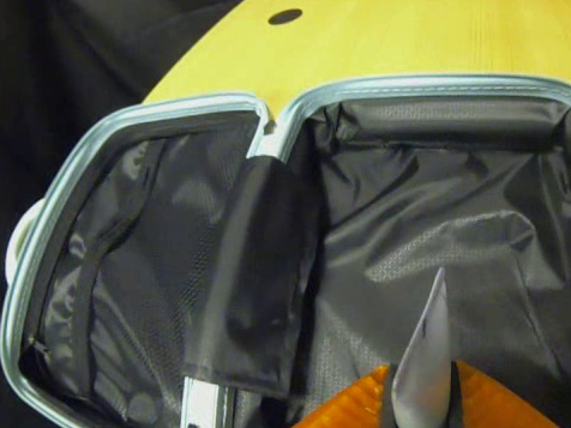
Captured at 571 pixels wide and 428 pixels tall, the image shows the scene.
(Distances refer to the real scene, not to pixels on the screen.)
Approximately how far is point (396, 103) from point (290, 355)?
0.211 meters

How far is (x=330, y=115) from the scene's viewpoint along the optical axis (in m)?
0.289

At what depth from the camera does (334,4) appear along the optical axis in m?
0.525

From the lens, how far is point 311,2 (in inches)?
21.63

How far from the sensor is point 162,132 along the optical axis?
1.199 ft

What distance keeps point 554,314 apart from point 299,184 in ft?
0.656

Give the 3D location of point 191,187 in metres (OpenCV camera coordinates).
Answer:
(-0.081, -0.024, 0.319)

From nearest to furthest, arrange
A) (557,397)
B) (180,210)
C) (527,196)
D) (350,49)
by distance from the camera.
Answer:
(557,397), (527,196), (180,210), (350,49)

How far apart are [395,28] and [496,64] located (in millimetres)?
156

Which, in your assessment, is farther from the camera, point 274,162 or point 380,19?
point 380,19

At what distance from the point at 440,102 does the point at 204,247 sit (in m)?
0.210

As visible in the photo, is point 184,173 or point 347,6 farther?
point 347,6

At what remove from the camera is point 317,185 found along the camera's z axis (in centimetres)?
29.1

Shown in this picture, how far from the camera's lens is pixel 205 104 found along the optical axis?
0.331 meters

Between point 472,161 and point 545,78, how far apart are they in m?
0.094

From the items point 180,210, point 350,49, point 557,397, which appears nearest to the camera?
point 557,397

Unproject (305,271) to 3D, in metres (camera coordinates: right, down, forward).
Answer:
(0.012, 0.043, 0.253)

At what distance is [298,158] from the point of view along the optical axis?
0.272 m

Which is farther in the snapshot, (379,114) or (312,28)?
(312,28)

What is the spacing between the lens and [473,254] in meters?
0.235

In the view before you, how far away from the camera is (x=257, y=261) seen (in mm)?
227

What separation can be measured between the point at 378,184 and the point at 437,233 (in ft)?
0.215

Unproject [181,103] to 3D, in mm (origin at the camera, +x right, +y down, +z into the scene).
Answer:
(-105, -113, 342)
